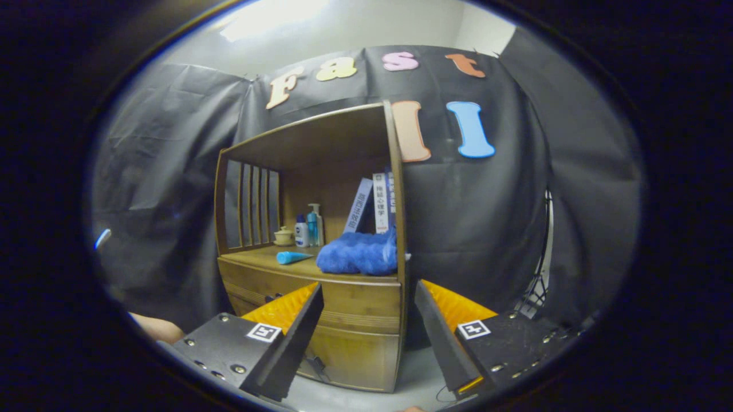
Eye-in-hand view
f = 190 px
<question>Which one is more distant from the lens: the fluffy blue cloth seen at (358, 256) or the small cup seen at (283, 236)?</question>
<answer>Comparing how far the fluffy blue cloth seen at (358, 256) and the small cup seen at (283, 236) are from the camera, the farther is the small cup.</answer>
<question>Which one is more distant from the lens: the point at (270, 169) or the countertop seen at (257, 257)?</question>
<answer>Comparing how far the point at (270, 169) and the countertop seen at (257, 257) are from the camera, the farther is the point at (270, 169).</answer>
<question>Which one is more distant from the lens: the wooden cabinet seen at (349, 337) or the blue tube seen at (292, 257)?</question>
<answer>Comparing how far the wooden cabinet seen at (349, 337) and the blue tube seen at (292, 257) are from the camera, the farther is the blue tube.</answer>
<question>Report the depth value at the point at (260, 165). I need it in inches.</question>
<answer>Relative to the camera, the point at (260, 165) sits at a depth of 25.6 in.</answer>
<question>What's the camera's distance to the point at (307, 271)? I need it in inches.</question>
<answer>Seen from the camera, the point at (307, 271) lies at a depth of 14.8 in.</answer>
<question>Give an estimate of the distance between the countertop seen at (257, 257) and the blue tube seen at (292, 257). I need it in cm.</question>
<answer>The segment joining the countertop seen at (257, 257) and the blue tube seen at (292, 257) has a length of 15.5 cm.</answer>
